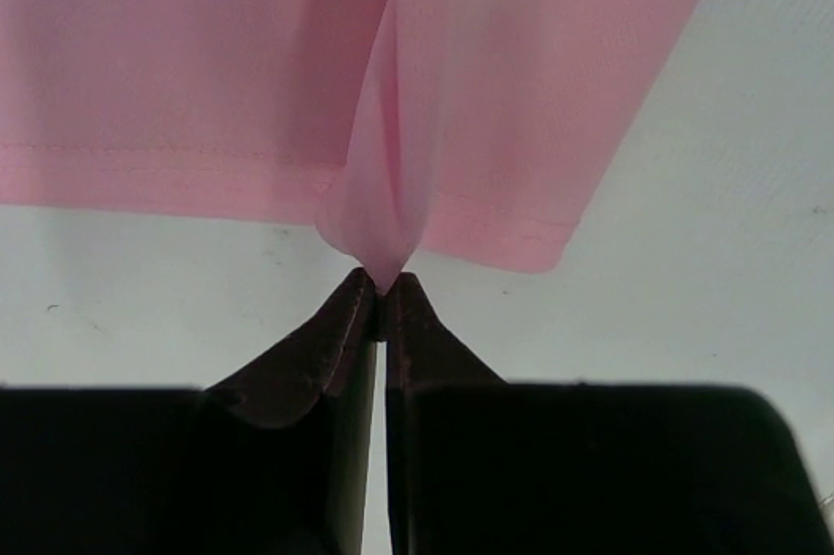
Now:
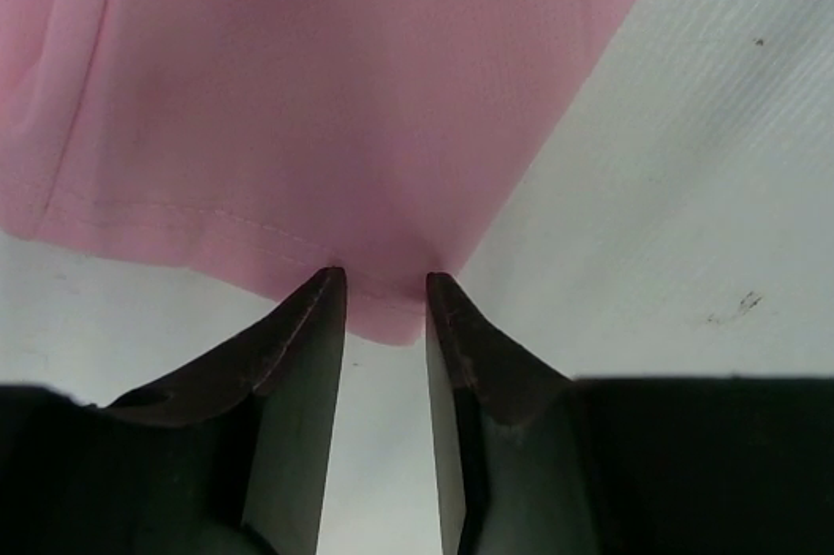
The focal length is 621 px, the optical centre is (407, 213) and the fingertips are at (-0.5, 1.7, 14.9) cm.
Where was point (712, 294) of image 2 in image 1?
[816, 187]
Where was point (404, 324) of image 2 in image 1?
[543, 254]
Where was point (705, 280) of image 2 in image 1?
[806, 176]
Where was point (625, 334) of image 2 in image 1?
[737, 232]
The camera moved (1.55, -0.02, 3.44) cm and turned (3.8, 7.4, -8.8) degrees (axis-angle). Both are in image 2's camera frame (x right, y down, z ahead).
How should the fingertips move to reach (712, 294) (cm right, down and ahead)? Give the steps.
Match in image 1: (816, 187)
Lens distortion: small, but the shift is too small to rely on once the turn is undone
Depth ≈ 18.4 cm
Right of the camera = (x - centre x) * depth / focal length = (712 - 407) * 18.4 / 621 = 9.0 cm
Down from the camera = (y - centre y) * depth / focal length = (294 - 213) * 18.4 / 621 = 2.4 cm
From the fingertips = (right, down, depth) - fingertips = (9.0, 2.4, 18.4) - (-0.5, 1.7, 14.9) = (9.5, 0.7, 3.5) cm
Between the fingers? no
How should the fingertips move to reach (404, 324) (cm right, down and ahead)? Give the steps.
Match in image 1: (543, 254)
Lens distortion: small
Corrected for the turn = (543, 254) rotated by (-3.8, -7.4, 8.8) degrees = (451, 308)
Parallax in x = 451 - 404 = 47 px
Pixels from centre = 451 - 407 = 44 px
Depth = (focal length * move right - pixels from centre * move ahead) / parallax = (621 * 1.55 - 44 * 3.44) / 47 = (962.55 - 151.36) / 47 = 811.19 / 47 = 17.3 cm
Right of the camera = (x - centre x) * depth / focal length = (404 - 407) * 17.3 / 621 = -0.1 cm
Down from the camera = (y - centre y) * depth / focal length = (324 - 213) * 17.3 / 621 = 3.1 cm
From the fingertips = (right, down, depth) - fingertips = (-0.1, 3.1, 17.3) - (-0.5, 1.7, 14.9) = (0.4, 1.4, 2.4) cm
Between the fingers? no
